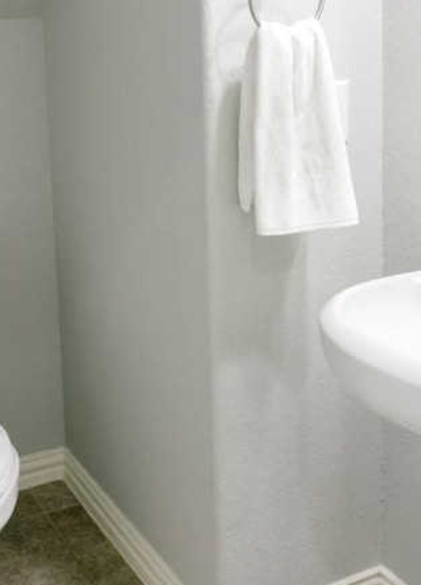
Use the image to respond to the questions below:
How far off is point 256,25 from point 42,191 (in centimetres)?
102

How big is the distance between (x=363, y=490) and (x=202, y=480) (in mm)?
369

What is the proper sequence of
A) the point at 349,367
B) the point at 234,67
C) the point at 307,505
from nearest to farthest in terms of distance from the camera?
the point at 349,367 < the point at 234,67 < the point at 307,505

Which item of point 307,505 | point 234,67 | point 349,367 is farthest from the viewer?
point 307,505

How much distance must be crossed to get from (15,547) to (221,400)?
34.6 inches

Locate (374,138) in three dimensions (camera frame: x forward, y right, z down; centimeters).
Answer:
(177, 32, -30)

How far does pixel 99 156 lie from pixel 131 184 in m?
0.19

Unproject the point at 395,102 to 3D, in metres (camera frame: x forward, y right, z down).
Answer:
(1.73, 0.35, -0.36)

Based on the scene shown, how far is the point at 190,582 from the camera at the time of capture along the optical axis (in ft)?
6.39

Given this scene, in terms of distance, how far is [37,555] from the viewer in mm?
2256

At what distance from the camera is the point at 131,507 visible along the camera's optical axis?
7.21ft

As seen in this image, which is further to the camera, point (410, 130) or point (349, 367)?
point (410, 130)

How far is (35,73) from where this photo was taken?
2300 millimetres

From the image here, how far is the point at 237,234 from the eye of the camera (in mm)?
1644

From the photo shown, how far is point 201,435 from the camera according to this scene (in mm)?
1781

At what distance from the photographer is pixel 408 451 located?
1.88 meters

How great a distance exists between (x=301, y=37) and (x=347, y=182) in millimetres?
263

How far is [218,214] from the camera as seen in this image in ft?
5.31

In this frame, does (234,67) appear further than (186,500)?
No

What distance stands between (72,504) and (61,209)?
2.63ft

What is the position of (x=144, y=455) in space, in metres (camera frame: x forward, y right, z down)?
(2.07, -0.15, 0.36)

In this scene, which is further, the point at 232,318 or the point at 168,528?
the point at 168,528

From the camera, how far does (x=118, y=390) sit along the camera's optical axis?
2.16 metres
